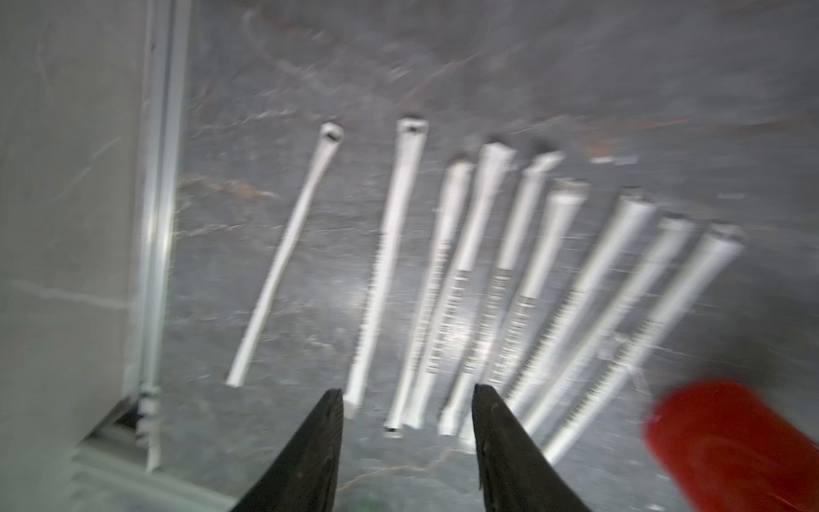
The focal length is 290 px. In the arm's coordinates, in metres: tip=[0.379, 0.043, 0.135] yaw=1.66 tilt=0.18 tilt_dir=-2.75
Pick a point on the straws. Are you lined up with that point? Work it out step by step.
Straws: pixel (469, 253)
Going straight down, the gripper lands at: (417, 263)
Gap right in the picture ≈ 0.037 m
Gap up in the picture ≈ 0.009 m
Picture right, in the arm's axes = (cos(yaw), sin(yaw)) = (cos(1.66), sin(1.66)) = (-0.089, 0.996)
Picture up, in the arm's axes = (-sin(yaw), cos(yaw)) = (-0.996, -0.089)
Move = gap right * picture right + gap up * picture up = 0.037 * (-0.089, 0.996) + 0.009 * (-0.996, -0.089) = (-0.012, 0.036) m
Target = tip + move = (0.379, 0.043) + (-0.012, 0.036) = (0.367, 0.079) m
Length of the move = sqrt((-0.012)^2 + 0.036^2) = 0.038 m
Lined up (within 0.02 m)? 0.038 >= 0.02, so no
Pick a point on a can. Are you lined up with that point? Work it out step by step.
Can: pixel (730, 443)
Going straight down, the gripper lands at: (417, 263)
Gap right in the picture ≈ 0.212 m
Gap up in the picture ≈ -0.101 m
Picture right, in the arm's axes = (cos(yaw), sin(yaw)) = (cos(1.66), sin(1.66)) = (-0.089, 0.996)
Picture up, in the arm's axes = (-sin(yaw), cos(yaw)) = (-0.996, -0.089)
Move = gap right * picture right + gap up * picture up = 0.212 * (-0.089, 0.996) + (-0.101) * (-0.996, -0.089) = (0.082, 0.220) m
Target = tip + move = (0.379, 0.043) + (0.082, 0.220) = (0.461, 0.263) m
Length of the move = sqrt(0.082^2 + 0.220^2) = 0.235 m
Lined up (within 0.02 m)? 0.235 >= 0.02, so no
